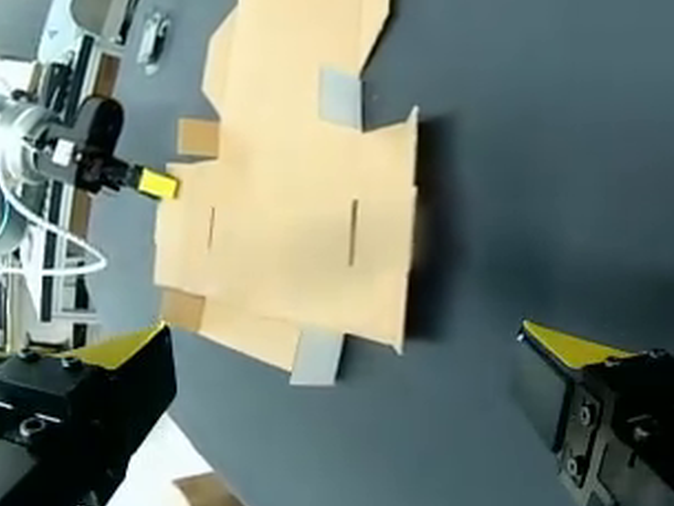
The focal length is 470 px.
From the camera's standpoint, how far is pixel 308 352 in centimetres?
32.9

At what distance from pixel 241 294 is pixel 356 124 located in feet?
0.585

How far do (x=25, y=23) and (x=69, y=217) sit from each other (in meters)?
1.980

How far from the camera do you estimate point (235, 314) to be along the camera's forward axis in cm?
40.7

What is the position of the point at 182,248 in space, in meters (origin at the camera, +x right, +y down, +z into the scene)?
(-0.161, -0.001, 0.468)

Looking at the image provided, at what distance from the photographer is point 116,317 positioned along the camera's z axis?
66.4cm

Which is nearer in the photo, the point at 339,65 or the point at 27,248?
the point at 339,65

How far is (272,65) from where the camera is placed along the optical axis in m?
0.389

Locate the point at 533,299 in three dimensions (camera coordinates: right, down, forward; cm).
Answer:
(10.0, 2.7, 22.5)

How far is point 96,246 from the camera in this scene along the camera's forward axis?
2.500ft

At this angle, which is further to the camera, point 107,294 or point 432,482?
point 107,294

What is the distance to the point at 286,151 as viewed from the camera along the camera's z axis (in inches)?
14.33

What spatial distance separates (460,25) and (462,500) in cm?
29.2

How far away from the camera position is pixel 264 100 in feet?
1.289

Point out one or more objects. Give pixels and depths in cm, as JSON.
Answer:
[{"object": "box", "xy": [301, 151], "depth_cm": 35.2}]

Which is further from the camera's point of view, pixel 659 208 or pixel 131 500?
pixel 131 500

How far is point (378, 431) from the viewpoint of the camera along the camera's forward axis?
0.296 metres

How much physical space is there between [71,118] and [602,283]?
1519 millimetres
